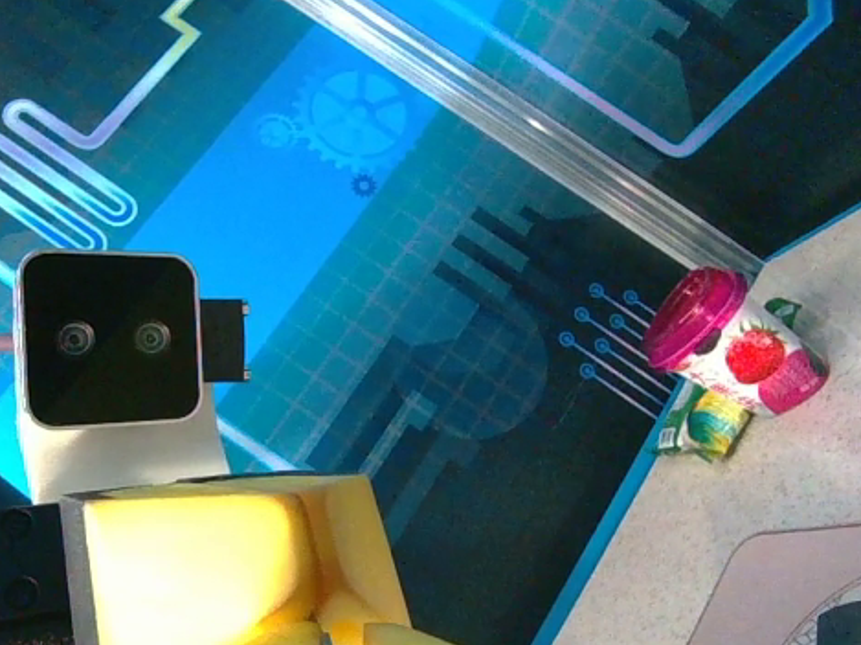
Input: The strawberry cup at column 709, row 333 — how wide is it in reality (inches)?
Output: 2.9 in.
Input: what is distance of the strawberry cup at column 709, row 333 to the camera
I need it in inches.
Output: 20.8 in.
